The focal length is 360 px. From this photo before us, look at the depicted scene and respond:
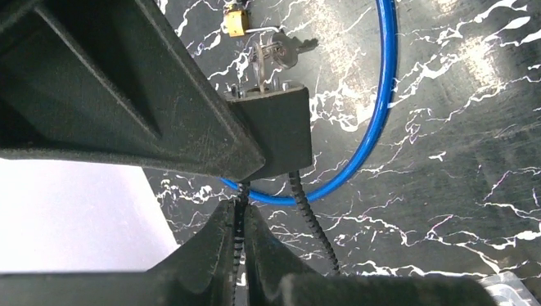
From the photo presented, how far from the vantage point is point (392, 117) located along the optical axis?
37.7 centimetres

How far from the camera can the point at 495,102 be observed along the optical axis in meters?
0.317

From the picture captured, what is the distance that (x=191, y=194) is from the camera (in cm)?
65.4

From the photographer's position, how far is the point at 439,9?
1.059 ft

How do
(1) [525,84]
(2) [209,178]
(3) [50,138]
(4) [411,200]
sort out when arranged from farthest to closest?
(2) [209,178] → (4) [411,200] → (1) [525,84] → (3) [50,138]

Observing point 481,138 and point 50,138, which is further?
point 481,138

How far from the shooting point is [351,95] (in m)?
0.397

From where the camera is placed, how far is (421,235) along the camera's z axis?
39.4 centimetres

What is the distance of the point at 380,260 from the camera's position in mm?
435

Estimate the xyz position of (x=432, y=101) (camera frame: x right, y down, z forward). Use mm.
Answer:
(153, -49, 348)

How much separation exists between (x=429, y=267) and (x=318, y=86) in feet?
0.781

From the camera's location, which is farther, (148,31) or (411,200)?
(411,200)

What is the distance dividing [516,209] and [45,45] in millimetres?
377

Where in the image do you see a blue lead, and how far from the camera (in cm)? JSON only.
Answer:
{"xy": [383, 90], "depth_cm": 36.5}

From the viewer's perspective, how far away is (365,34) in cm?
36.9

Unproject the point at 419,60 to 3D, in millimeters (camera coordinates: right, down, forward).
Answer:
(139, -86, 345)

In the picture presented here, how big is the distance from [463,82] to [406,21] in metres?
0.076

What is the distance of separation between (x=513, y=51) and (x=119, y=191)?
68.7cm
